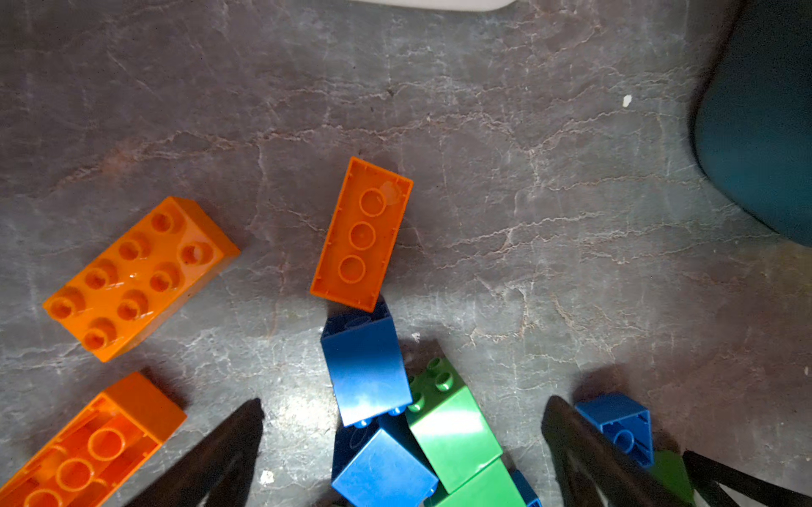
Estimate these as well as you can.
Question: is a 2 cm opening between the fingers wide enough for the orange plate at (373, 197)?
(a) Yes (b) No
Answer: b

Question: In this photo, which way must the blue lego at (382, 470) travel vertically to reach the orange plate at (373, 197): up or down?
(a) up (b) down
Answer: a

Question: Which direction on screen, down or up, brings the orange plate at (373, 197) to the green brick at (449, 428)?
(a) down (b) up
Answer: a

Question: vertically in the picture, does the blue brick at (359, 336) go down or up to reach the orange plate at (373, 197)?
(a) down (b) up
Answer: b

